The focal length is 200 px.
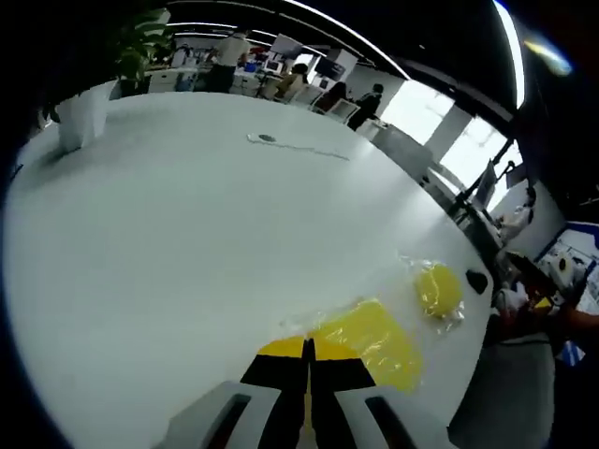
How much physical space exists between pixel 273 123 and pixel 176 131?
301mm

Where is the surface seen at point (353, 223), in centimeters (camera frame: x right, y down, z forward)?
(6.6, -3.2, 29.5)

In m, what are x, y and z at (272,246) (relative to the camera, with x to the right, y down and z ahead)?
(-0.038, 0.003, 0.202)

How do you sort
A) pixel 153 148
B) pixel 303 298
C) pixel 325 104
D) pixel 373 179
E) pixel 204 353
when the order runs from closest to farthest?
pixel 204 353, pixel 303 298, pixel 153 148, pixel 373 179, pixel 325 104

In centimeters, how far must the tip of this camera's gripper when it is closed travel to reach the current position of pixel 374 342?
5.3

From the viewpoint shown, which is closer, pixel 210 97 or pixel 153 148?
pixel 153 148

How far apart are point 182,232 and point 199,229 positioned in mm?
18

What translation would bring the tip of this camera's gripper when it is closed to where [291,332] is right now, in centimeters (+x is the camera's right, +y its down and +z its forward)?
(-1.2, 2.2, 2.6)

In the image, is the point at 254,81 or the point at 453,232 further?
the point at 254,81

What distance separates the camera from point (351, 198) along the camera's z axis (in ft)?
1.14

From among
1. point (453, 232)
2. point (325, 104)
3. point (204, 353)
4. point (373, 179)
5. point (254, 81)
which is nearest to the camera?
point (204, 353)

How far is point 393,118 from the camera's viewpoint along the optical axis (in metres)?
4.13

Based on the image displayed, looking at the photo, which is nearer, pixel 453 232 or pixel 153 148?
pixel 153 148

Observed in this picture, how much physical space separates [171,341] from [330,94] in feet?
10.39

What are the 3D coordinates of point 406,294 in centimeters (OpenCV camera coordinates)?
(13.0, 6.8, 23.8)

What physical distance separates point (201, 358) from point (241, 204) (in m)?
0.17

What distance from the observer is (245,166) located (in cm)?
28.2

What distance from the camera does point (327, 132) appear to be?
655 mm

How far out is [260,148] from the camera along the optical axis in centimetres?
34.5

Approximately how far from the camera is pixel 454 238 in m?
0.52

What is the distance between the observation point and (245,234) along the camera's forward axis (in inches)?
7.77

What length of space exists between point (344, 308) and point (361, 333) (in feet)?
0.20

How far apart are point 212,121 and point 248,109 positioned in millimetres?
214

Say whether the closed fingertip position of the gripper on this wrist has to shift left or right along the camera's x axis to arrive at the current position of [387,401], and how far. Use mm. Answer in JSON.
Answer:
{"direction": "right", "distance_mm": 27}

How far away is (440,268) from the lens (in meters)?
0.24

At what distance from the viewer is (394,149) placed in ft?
4.30

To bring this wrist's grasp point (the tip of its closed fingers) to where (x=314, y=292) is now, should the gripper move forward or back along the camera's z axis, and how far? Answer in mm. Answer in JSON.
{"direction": "forward", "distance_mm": 61}
